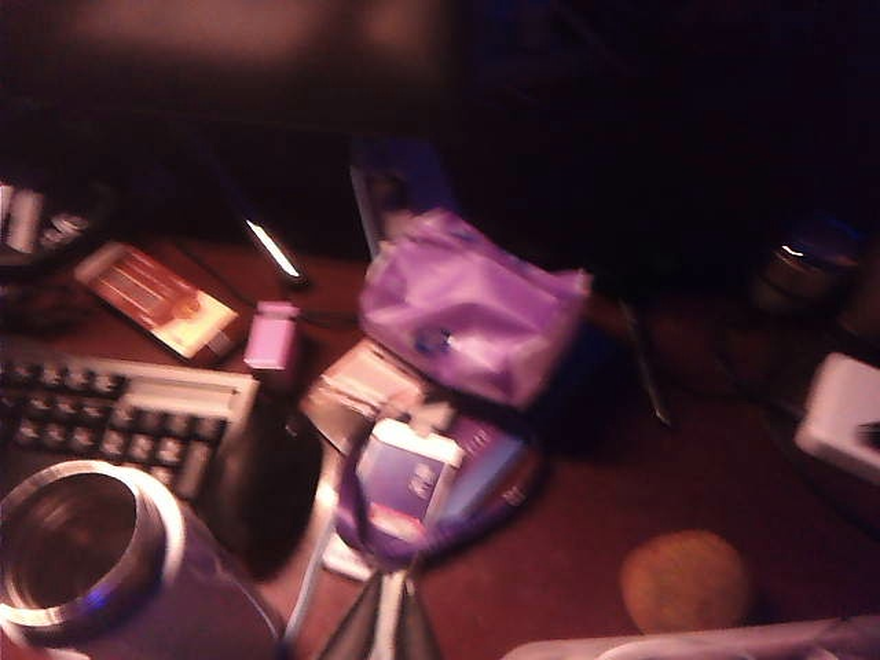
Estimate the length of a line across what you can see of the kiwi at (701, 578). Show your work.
Actual span ≈ 7.1 cm
Opposite edges: (621, 585), (749, 575)
Span in the image = sqrt((749 - 621)^2 + (585 - 575)^2) = 128 px
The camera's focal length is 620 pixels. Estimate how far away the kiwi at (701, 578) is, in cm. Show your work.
Depth = focal length * actual span / span in the image = 620 * 7.1 / 128 = 34.4 cm
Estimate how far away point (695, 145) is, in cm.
62.9
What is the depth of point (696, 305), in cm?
52.0
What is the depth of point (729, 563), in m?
0.35
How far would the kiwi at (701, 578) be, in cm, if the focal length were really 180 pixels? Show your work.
Depth = focal length * actual span / span in the image = 180 * 7.1 / 128 = 10.0 cm
